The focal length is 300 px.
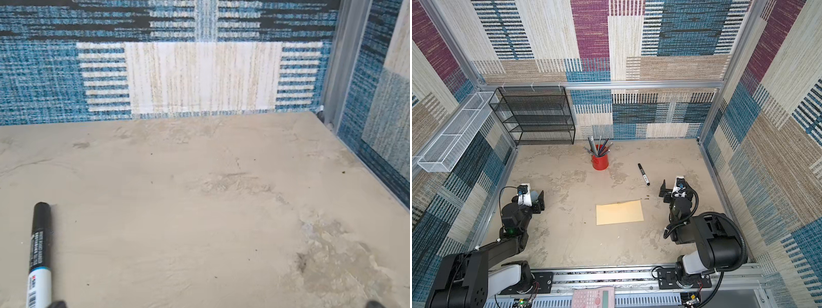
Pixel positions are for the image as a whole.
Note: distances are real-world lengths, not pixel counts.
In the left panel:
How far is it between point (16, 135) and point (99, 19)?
0.660 feet

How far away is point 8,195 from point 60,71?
0.703 ft

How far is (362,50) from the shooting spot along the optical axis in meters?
0.433

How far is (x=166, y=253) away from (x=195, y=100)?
0.299 metres

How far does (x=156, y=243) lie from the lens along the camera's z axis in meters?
0.288

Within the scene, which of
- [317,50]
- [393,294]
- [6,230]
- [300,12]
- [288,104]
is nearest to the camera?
[393,294]

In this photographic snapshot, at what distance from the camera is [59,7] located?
1.431 feet

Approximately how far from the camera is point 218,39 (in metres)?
0.477

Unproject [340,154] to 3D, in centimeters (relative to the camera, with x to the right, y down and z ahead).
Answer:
(20.4, 0.0, 43.6)

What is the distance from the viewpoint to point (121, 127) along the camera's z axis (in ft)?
1.554

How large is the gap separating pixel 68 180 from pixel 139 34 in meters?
0.234

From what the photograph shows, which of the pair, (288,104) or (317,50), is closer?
(317,50)

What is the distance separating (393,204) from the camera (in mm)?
345

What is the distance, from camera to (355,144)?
1.512 ft

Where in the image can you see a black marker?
(39, 259)

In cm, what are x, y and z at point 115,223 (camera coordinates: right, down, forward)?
(-9.1, 6.6, 30.9)

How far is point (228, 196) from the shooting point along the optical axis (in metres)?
0.348
